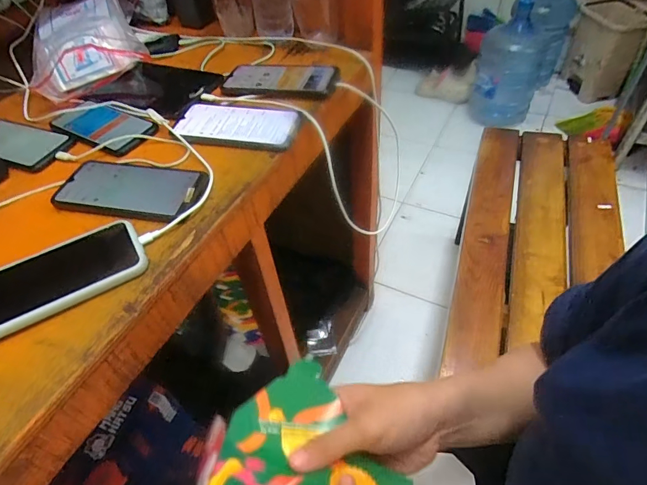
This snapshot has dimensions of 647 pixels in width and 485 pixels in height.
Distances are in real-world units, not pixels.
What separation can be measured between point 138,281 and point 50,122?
0.37 m

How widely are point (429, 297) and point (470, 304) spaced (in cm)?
82.9

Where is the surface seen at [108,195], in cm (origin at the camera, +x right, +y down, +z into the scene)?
(-25.0, -5.5, 46.2)

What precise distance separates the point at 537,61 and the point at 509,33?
1.086ft

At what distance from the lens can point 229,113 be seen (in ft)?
1.84

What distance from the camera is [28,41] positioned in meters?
0.68

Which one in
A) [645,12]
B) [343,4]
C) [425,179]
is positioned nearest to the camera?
[343,4]

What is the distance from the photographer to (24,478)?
0.31 meters

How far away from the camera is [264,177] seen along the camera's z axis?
1.612 ft

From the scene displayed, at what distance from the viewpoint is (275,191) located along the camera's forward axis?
1.714 ft

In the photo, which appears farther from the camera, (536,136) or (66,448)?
(536,136)

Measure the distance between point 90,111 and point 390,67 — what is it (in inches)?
73.06

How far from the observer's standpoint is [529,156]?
41.72 inches

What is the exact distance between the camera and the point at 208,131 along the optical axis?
1.766ft

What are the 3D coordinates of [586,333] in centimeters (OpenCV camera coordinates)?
(18.3, 6.4, 29.2)

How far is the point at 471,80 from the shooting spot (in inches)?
81.88

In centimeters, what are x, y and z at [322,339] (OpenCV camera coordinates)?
(-0.5, 26.8, 112.4)

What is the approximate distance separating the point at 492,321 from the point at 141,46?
78.0 centimetres

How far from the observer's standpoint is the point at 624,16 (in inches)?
75.05

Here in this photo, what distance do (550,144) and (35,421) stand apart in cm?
119.3

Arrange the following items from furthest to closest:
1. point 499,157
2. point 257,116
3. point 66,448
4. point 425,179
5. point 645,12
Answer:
point 645,12 > point 425,179 > point 499,157 > point 257,116 > point 66,448

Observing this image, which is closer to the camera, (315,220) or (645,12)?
(315,220)

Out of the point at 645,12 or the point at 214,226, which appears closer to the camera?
the point at 214,226
